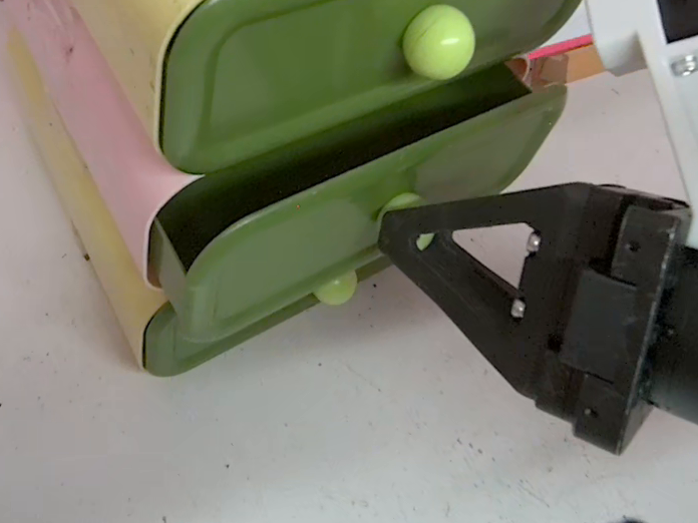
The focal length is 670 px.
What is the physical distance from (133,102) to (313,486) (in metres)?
0.208

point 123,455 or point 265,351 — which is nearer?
point 123,455

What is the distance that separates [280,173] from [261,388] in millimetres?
144

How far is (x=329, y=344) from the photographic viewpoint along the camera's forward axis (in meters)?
0.377

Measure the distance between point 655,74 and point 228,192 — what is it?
0.142 meters

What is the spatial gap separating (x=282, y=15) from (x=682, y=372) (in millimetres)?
150

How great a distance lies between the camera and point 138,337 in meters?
0.306

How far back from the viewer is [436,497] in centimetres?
35.0

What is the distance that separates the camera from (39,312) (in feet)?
1.122

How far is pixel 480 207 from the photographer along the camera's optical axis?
24.6 centimetres

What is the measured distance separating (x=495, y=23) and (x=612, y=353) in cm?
11.7

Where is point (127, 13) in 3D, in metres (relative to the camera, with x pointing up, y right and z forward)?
(0.065, -0.063, 0.177)

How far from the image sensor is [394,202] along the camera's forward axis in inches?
11.26

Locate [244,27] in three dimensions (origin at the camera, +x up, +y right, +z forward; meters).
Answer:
(0.060, -0.029, 0.174)

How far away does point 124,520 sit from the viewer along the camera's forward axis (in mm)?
304

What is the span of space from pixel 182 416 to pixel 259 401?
4.0 centimetres

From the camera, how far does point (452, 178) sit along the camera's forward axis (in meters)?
0.305

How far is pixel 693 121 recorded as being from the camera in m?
0.220

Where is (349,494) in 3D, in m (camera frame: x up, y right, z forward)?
(-0.102, -0.003, 0.339)
